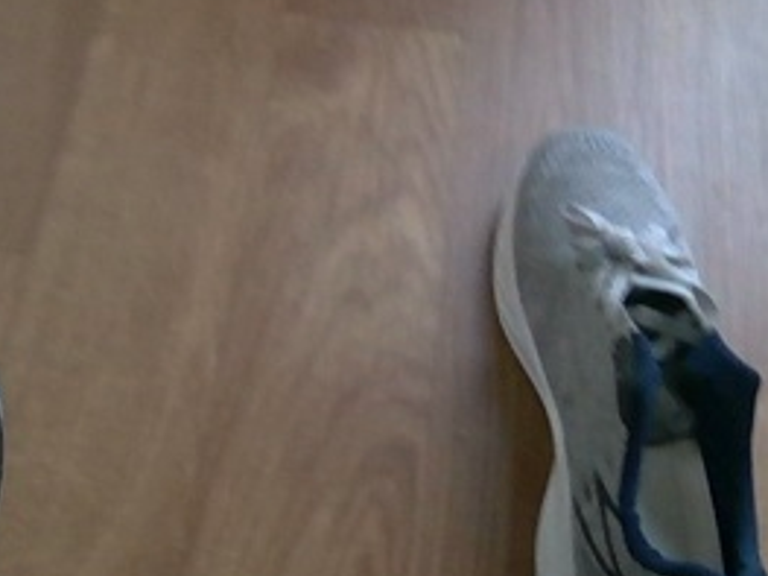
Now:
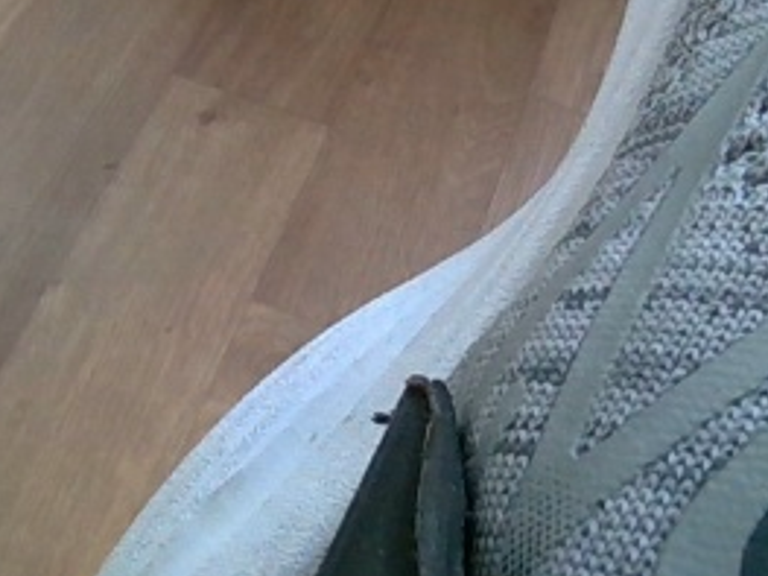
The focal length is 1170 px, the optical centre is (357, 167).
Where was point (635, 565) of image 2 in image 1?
moved
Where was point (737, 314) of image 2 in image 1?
moved
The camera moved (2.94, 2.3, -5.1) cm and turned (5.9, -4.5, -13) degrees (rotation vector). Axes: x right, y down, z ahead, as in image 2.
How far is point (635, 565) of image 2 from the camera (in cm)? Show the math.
Same point in image 1: it moved, so can't triangulate
Estimated depth ≈ 6.7 cm
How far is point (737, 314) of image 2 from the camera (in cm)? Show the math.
Same point in image 1: it moved, so can't triangulate
Estimated depth ≈ 7.6 cm
